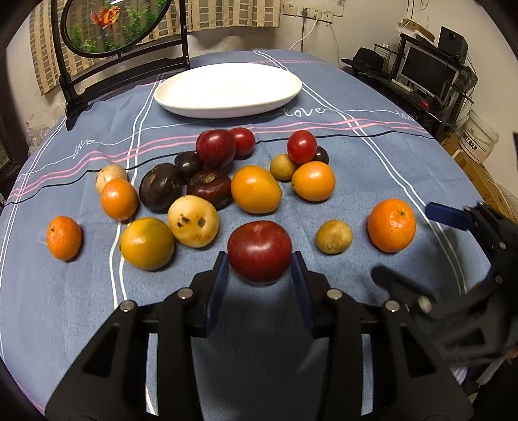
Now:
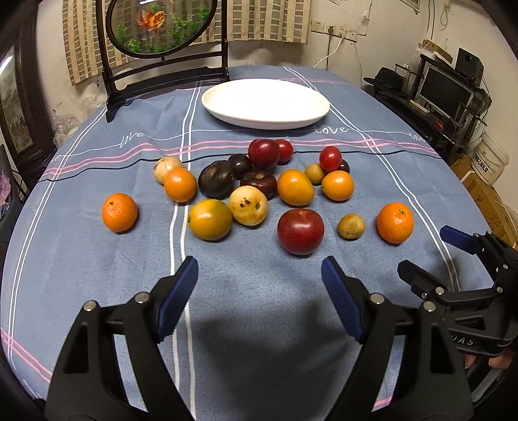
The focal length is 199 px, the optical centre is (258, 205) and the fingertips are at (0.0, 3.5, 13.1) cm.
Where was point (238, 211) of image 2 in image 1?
[177, 232]
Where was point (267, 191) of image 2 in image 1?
[218, 198]
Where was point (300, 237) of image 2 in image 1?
[254, 263]
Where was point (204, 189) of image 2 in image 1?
[145, 202]
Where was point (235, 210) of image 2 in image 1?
[174, 230]
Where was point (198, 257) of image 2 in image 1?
[138, 293]
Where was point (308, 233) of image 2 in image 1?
[264, 257]
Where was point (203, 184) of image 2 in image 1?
[143, 196]
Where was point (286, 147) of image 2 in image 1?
[245, 137]
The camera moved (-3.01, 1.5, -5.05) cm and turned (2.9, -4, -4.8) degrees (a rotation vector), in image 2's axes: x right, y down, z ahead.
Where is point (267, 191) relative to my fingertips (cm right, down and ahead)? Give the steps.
Same point in image 1: (218, 198)
Lens distortion: small
Without the rotation = (218, 198) rotated by (-2.9, 4, 4.8) degrees = (233, 205)
Shift in x = 233 − 267 = -34 px
Pixels from centre = 233 − 258 = -25 px
Depth = (focal length × move right − pixels from centre × move ahead) ÷ shift = (199 × (-3.01) − (-25) × (-5.05)) ÷ (-34) = (-598.99 − 126.25) ÷ (-34) = -725.24 ÷ (-34) = 21.3 cm
Right of the camera = (x − centre x) × depth ÷ focal length = (267 − 258) × 21.3 ÷ 199 = 1.0 cm
Down from the camera = (y − centre y) × depth ÷ focal length = (191 − 205) × 21.3 ÷ 199 = -1.5 cm
From the fingertips = (right, down, depth) − fingertips = (1.0, -1.5, 21.3) − (0.0, 3.5, 13.1) = (1.0, -5.0, 8.2) cm
Between the fingers? no
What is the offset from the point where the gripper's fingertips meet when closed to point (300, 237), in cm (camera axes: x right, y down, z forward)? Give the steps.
Same point in image 1: (254, 263)
Lens distortion: small
Without the rotation = (254, 263) rotated by (-2.9, 4, 4.8) degrees = (263, 274)
Shift in x = 263 − 300 = -37 px
Pixels from centre = 263 − 258 = 5 px
Depth = (focal length × move right − pixels from centre × move ahead) ÷ shift = (199 × (-3.01) − 5 × (-5.05)) ÷ (-37) = (-598.99 − (-25.25)) ÷ (-37) = -573.74 ÷ (-37) = 15.5 cm
Right of the camera = (x − centre x) × depth ÷ focal length = (300 − 258) × 15.5 ÷ 199 = 3.3 cm
Down from the camera = (y − centre y) × depth ÷ focal length = (237 − 205) × 15.5 ÷ 199 = 2.5 cm
From the fingertips = (right, down, depth) − fingertips = (3.3, 2.5, 15.5) − (0.0, 3.5, 13.1) = (3.3, -1.0, 2.4) cm
Between the fingers? no
